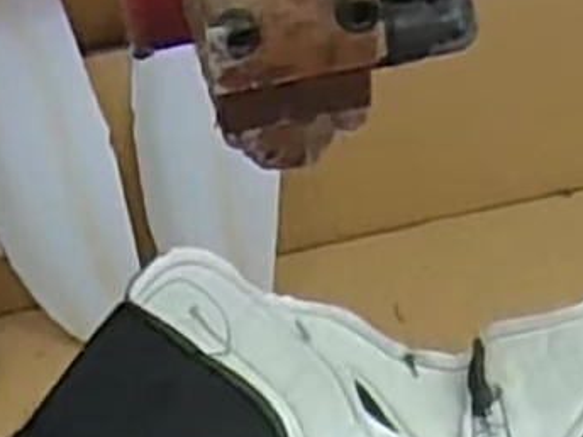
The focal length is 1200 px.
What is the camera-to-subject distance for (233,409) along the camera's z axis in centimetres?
38.9

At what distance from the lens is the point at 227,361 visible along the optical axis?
0.40 m

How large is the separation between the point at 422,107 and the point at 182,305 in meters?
0.28

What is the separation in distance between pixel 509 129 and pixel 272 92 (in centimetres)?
43.3

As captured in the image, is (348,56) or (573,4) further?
(573,4)

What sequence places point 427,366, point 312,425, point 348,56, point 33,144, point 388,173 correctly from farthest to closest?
point 388,173
point 33,144
point 427,366
point 312,425
point 348,56

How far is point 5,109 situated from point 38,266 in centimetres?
8.2

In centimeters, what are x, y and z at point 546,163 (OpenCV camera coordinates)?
(13.9, -3.0, 66.1)

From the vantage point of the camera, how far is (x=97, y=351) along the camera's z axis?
400 mm

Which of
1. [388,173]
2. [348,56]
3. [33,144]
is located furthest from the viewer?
[388,173]

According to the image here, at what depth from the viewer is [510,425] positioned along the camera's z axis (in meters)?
0.41

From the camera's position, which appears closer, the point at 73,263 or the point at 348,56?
the point at 348,56

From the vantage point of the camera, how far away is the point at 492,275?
0.63 meters

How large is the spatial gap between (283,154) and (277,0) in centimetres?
4.5

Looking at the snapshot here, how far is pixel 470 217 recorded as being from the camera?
66.2 centimetres

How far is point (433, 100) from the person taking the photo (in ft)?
2.12

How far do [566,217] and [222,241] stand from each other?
0.20 meters

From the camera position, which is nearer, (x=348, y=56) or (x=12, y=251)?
(x=348, y=56)

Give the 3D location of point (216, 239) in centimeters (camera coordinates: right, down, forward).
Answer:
(-3.7, 1.0, 58.8)

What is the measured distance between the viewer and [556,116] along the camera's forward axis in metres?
0.65

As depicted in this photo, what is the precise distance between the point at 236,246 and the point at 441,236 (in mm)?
125

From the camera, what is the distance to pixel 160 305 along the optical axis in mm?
407

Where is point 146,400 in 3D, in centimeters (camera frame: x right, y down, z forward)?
(-4.7, 5.9, 39.2)
